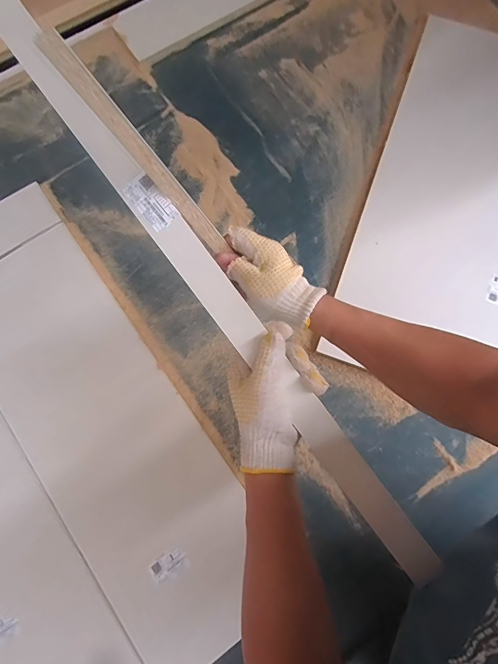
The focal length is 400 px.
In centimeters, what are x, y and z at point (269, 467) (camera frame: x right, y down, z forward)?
(2.1, 13.8, 40.2)

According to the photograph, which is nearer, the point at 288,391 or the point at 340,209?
the point at 288,391

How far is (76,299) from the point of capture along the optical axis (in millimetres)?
724

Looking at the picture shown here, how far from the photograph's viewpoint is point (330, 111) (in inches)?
32.20

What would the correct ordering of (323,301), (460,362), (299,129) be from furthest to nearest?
1. (299,129)
2. (323,301)
3. (460,362)

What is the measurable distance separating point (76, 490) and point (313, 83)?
900 mm

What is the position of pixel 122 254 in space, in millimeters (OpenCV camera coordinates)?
(-243, -150, 759)

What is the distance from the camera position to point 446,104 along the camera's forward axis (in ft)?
2.630

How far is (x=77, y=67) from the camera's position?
1.019 feet

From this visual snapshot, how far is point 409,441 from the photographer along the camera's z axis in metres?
0.668

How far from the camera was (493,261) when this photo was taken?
0.727 metres

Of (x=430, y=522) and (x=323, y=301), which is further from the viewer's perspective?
(x=430, y=522)

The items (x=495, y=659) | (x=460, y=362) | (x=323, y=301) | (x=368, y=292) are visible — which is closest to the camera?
(x=495, y=659)

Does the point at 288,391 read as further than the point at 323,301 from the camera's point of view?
No

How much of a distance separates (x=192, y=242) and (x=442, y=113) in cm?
68.1

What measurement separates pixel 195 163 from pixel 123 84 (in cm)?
25.3

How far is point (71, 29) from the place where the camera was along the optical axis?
848 mm

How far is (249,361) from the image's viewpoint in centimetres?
41.9

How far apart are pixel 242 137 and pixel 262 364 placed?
0.593m

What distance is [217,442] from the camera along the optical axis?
66.6 cm

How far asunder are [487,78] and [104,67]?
79.1 cm

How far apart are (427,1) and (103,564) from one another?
1296 mm

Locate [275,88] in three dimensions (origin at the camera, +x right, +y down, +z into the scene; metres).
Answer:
(0.055, -0.512, 0.831)
